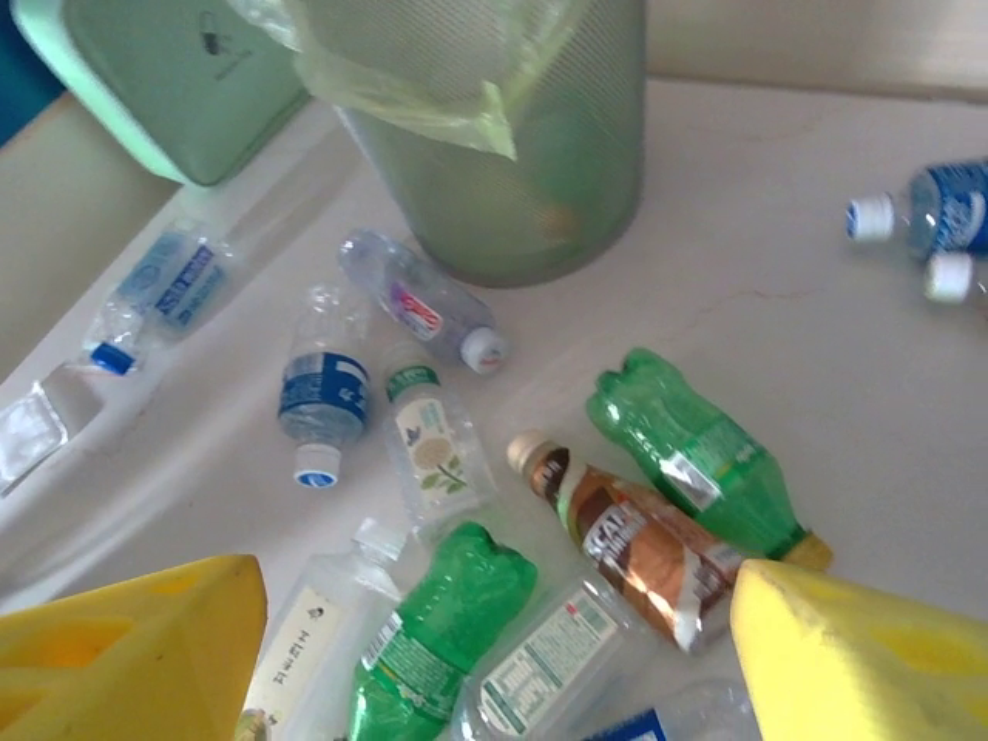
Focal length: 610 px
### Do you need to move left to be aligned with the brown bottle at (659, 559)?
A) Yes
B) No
B

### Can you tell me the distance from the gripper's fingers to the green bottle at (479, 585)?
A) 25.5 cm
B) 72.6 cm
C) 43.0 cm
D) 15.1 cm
A

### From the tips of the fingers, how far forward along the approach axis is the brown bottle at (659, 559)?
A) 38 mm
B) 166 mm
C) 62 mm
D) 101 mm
B

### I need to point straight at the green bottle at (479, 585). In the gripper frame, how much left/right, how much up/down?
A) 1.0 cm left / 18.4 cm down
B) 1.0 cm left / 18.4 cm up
A

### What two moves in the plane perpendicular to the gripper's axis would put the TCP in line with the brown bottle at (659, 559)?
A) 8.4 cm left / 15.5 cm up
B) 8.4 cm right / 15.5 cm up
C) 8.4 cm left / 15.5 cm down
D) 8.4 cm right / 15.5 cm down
D

